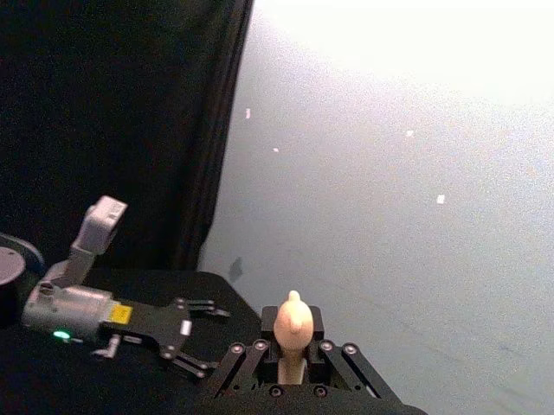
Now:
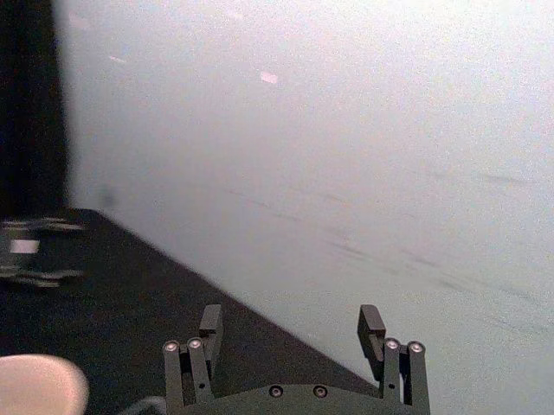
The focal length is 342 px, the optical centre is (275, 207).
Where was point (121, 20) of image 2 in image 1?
[288, 118]
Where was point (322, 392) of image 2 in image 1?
on the gripper
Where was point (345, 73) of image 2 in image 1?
[545, 215]
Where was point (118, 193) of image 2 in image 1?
[247, 267]
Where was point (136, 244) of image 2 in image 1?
[256, 324]
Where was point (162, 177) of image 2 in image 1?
[297, 266]
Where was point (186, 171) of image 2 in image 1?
[325, 267]
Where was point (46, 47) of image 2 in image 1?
[216, 130]
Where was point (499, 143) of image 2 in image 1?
out of view
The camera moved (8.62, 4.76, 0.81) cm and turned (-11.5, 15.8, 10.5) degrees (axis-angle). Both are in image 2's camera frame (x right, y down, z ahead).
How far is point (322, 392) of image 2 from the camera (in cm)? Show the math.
Same point in image 1: it moves with the camera, so can't triangulate
Depth by eye ≈ 10.7 cm
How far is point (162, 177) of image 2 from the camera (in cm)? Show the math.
Same point in image 1: (297, 266)
Lens distortion: small
Without the rotation = (297, 266) rotated by (11.5, -15.8, -10.5) degrees = (206, 201)
Parallax in x = 206 − 162 = 44 px
Pixels from centre = 206 − 275 = -69 px
Depth = (focal length × move right − pixels from centre × move ahead) ÷ parallax = (342 × 8.62 − (-69) × 0.81) ÷ 44 = (2948.04 − (-55.89)) ÷ 44 = 3003.93 ÷ 44 = 68.3 cm
